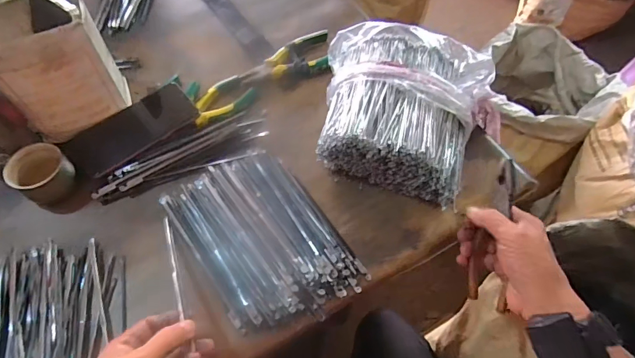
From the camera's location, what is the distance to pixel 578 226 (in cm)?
56.4

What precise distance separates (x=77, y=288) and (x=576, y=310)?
1.607ft

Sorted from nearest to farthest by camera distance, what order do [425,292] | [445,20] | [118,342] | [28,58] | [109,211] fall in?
[118,342]
[28,58]
[109,211]
[425,292]
[445,20]

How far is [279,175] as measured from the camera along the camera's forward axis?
1.686 ft

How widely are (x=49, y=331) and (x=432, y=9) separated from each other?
2.062 meters

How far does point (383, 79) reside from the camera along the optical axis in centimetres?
49.7

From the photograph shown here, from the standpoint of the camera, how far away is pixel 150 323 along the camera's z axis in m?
0.380

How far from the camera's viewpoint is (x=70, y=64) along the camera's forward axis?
1.501ft

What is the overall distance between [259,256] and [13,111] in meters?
0.335

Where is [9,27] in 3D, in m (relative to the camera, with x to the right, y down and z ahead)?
(-0.358, -0.176, 0.480)

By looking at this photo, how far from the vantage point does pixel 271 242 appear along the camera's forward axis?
0.445m

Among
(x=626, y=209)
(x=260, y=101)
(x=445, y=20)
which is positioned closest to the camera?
(x=260, y=101)

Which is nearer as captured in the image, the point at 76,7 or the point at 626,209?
the point at 76,7

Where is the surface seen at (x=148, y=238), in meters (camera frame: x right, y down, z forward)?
(-0.197, 0.069, 0.481)

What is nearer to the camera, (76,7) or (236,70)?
(76,7)

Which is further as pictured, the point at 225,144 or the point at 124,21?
the point at 124,21

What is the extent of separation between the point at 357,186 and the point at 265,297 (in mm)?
182

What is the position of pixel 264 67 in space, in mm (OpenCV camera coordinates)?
(-77, -162, 606)

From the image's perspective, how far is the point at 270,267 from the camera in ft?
1.428

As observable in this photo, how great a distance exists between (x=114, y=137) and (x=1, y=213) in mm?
160

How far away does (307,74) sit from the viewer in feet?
1.977

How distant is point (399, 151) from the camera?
1.467 ft

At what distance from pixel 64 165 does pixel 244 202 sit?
0.220m
